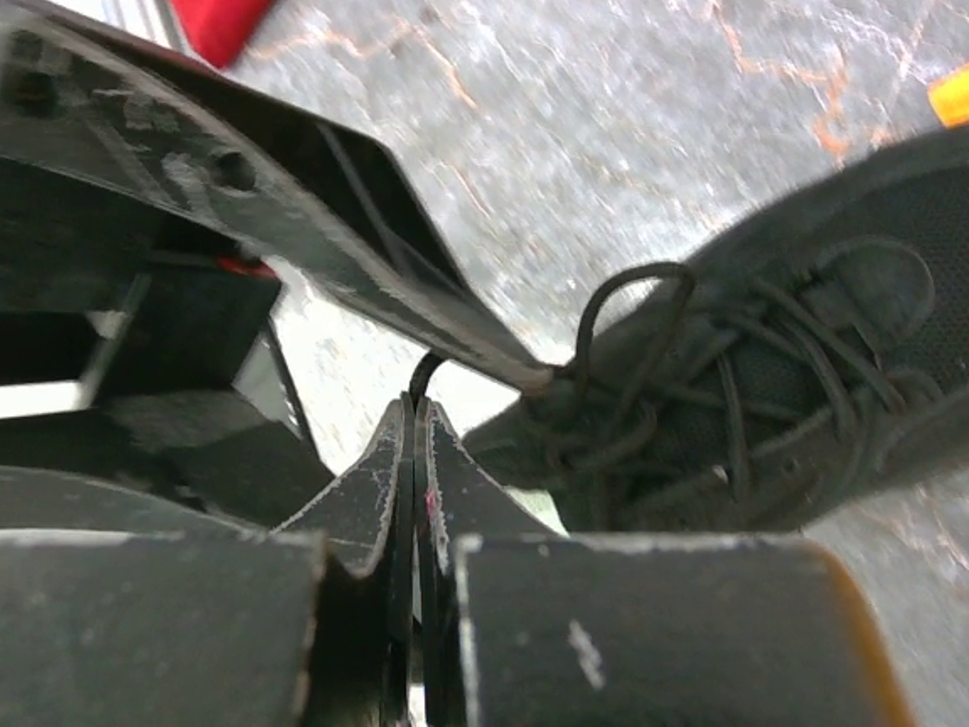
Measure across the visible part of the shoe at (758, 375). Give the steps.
True size ≈ 9.2 cm
Endpoints: (699, 249), (823, 512)
Size in pixels = √((823 − 699)² + (512 − 249)²) = 291 px
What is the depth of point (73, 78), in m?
0.100
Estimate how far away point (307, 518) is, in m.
0.084
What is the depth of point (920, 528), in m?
0.220
